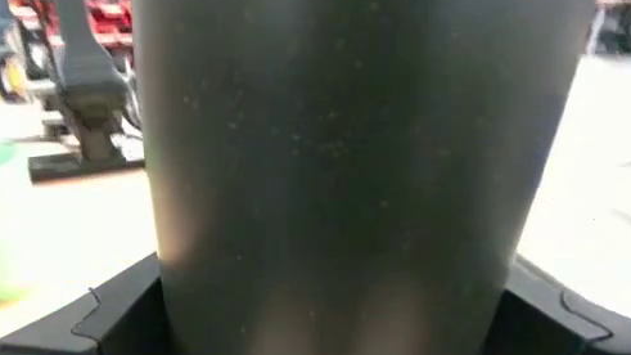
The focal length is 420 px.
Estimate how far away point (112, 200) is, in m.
0.529
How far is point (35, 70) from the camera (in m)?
2.029
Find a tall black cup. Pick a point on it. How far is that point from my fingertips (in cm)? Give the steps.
Where the fingertips would meet: at (308, 255), depth ≈ 10.9 cm
Tall black cup: at (356, 73), depth ≈ 4.6 cm
Ahead = object depth - fingertip depth = 4.6 - 10.9 = -6.3 cm
Right of the fingertips ≈ -0.1 cm
Down from the fingertips ≈ -3.1 cm
Distance = sqrt(ahead^2 + right^2 + down^2) = sqrt((-6.3)^2 + (-0.1)^2 + (-3.1)^2) = 7.0 cm
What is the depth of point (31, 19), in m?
1.939
